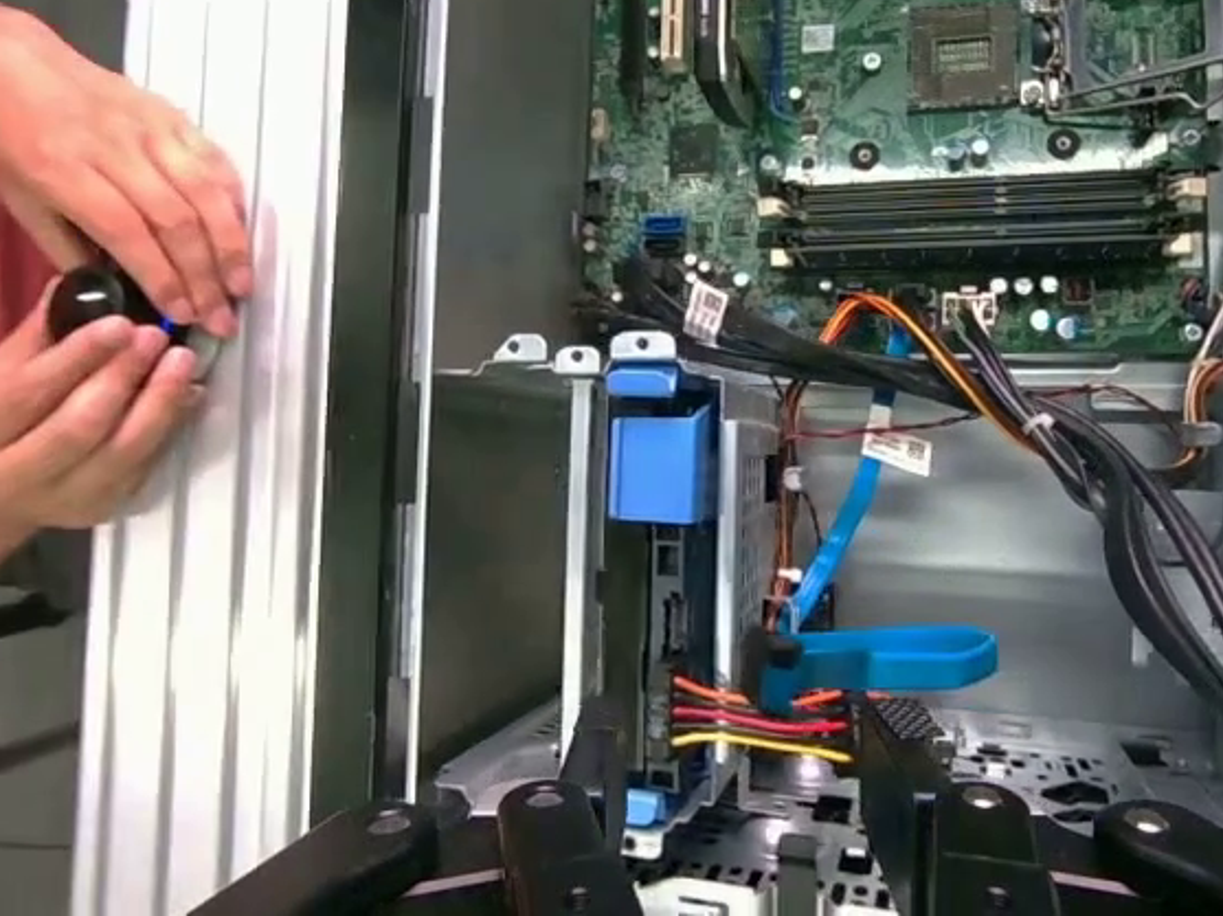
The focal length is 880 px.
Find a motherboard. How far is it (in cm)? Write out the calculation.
Location: (927, 82)
Edge pixels: (593, 86), (1214, 113)
Span in the image = sqrt((1214 - 593)^2 + (113 - 86)^2) = 622 px
Physical span: about 24.7 cm
Depth = focal length * physical span / span in the image = 880 * 24.7 / 622 = 34.9 cm
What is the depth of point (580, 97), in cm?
37.6
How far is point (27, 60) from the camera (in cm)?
44.1
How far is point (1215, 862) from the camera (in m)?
0.096
